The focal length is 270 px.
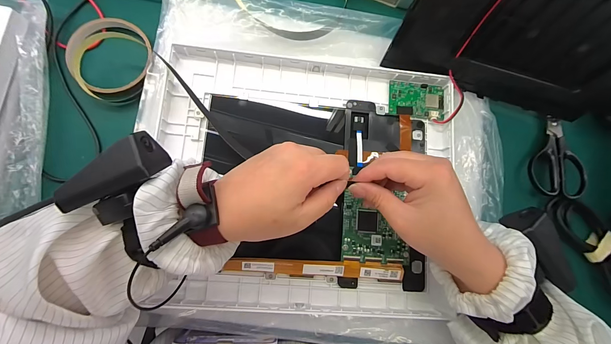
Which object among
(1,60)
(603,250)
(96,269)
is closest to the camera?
(96,269)

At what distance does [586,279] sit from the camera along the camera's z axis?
0.32m

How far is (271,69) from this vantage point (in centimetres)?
30.0

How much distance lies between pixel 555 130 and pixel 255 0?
383 millimetres

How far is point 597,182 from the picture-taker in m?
0.36

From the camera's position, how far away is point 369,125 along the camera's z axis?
0.981 ft

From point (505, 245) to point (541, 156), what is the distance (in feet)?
0.60

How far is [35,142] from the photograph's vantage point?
265 millimetres

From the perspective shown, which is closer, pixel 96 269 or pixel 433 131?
pixel 96 269

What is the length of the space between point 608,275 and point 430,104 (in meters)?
0.28

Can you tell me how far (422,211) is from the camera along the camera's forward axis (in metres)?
0.20

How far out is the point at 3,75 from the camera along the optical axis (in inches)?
10.60

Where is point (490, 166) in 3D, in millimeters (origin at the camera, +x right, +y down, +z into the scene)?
(210, -6, 311)

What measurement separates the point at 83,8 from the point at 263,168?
313mm

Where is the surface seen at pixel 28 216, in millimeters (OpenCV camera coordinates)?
(-195, 31, 193)

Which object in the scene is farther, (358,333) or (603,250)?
(603,250)

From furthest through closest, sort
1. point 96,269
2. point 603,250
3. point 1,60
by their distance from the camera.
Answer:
point 603,250, point 1,60, point 96,269

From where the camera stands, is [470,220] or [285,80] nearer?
[470,220]

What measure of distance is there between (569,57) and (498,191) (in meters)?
0.15

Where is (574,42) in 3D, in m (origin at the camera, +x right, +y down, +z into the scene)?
(0.253, -0.122, 0.257)

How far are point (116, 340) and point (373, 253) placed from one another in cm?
22.5

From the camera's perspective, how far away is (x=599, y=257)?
0.31 m

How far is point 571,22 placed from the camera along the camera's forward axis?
24.2cm
